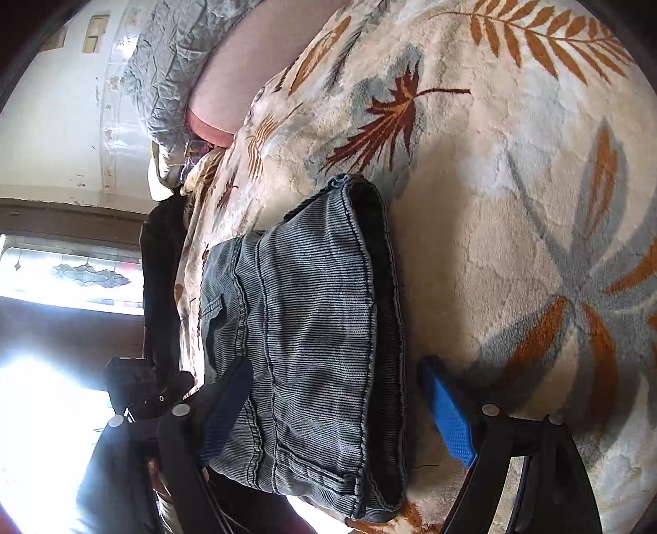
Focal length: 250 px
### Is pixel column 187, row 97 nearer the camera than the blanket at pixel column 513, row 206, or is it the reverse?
blanket at pixel column 513, row 206

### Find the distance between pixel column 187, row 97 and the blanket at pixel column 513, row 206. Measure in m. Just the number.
0.755

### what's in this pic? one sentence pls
A folded dark grey ribbed garment lies on a cream blanket with a leaf pattern, with black gripper jaws with blue pads on either side of its lower end.

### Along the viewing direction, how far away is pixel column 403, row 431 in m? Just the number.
0.100

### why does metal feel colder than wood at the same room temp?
Metal conducts heat away from your skin faster than wood does.

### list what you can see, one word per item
Garment, blanket, quilt, pillow, gripper, wall, window

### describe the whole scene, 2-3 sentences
The view looks over what appears to be a bed covered in a plush cream blanket with rust and grey leaves, with a folded dark ribbed garment in the middle. A grey quilted cover and a pink cushion-like item sit at the top left near a pale wall. Bright light comes in on the left, and black gripper parts with blue pads show along the bottom.

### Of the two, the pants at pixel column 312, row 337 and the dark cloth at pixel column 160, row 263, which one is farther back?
dark cloth

